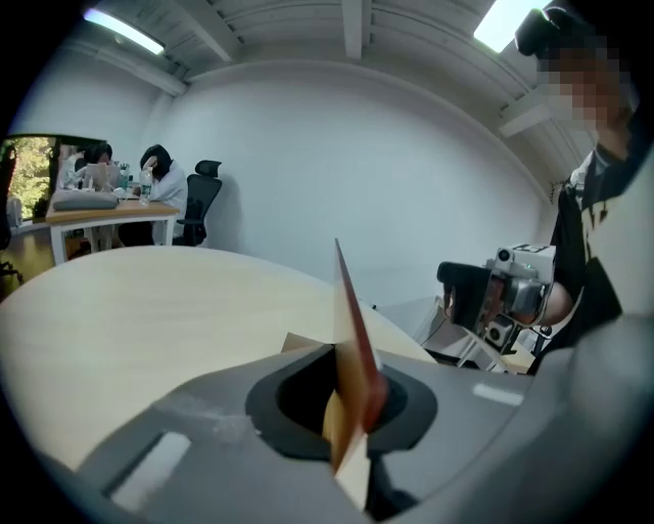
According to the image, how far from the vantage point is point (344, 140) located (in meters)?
1.132

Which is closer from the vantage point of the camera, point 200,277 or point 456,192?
point 200,277

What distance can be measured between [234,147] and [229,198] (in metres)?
0.546

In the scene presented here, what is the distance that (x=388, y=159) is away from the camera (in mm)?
1133

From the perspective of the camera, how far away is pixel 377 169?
46.08 inches

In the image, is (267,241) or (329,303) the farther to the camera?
(267,241)

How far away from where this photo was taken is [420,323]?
4.825 ft

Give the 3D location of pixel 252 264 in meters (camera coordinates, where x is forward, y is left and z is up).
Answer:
(0.498, 0.274, 0.007)

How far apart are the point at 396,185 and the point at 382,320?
3.908ft

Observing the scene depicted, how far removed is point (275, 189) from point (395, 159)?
1115 mm

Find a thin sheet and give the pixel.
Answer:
(353, 359)

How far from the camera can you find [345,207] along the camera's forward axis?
1.288 metres

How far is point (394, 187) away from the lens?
119.3 centimetres

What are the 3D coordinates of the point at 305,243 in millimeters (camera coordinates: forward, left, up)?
(1406, 253, 217)

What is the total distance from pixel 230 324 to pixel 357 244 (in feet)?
4.009

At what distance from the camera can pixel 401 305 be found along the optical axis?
4.748 feet

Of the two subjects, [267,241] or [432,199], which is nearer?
[432,199]

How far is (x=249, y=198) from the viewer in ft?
4.406
